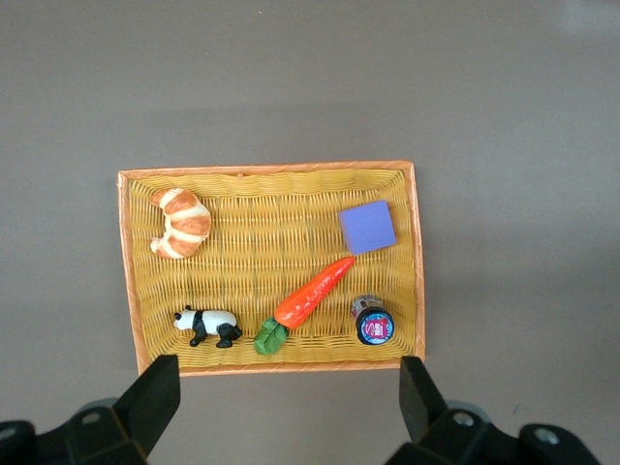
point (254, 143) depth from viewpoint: 0.556m.
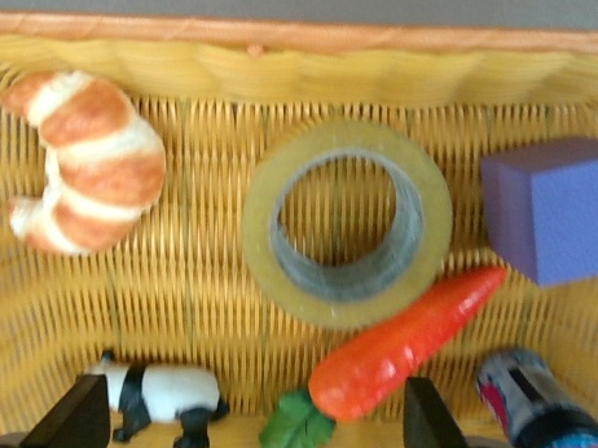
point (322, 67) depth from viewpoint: 0.249m.
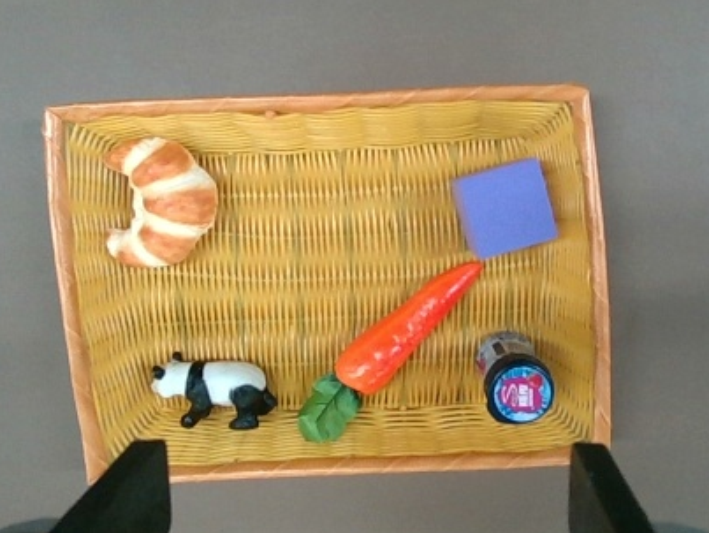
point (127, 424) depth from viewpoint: 0.560m.
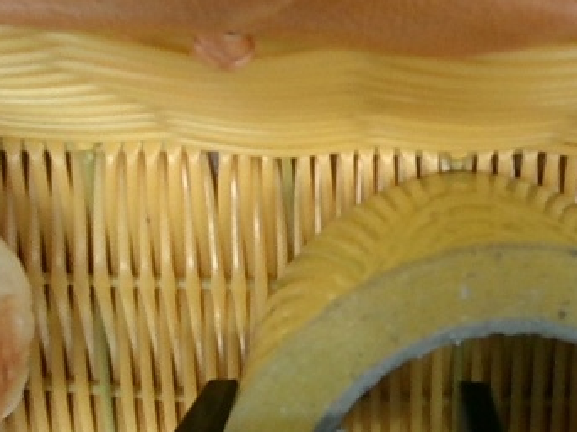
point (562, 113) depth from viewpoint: 0.124m.
